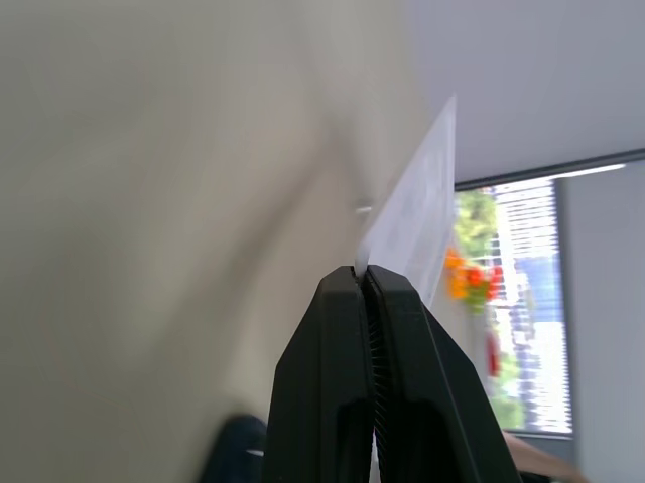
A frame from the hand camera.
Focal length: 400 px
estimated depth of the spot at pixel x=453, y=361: 65 millimeters.
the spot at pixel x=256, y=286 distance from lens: 142 millimeters.
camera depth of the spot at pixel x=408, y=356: 63 millimeters.
